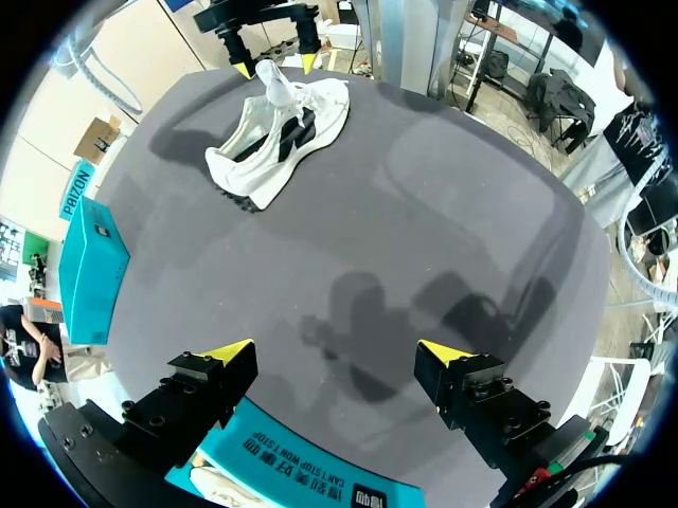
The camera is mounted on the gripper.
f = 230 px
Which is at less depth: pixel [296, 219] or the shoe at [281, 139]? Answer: Going with the shoe at [281, 139].
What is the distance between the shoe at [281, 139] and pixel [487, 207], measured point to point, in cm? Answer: That's roughly 32.3 cm.
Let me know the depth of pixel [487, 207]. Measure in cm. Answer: It's 28.5 cm away.
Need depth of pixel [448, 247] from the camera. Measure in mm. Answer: It's about 282 mm away.
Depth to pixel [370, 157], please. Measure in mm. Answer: Roughly 328 mm from the viewpoint.
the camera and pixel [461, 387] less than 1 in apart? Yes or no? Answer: no
